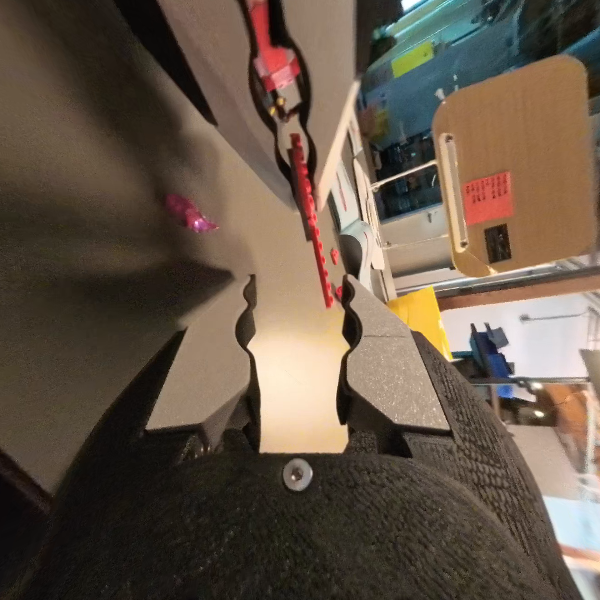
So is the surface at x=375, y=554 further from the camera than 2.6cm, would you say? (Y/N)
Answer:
Y
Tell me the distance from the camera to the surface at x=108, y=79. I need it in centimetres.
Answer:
10.2cm
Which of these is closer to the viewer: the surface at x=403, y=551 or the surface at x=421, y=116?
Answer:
the surface at x=403, y=551
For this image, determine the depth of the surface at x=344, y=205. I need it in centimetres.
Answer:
36.3cm
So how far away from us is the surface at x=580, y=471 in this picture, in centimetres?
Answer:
448.4cm
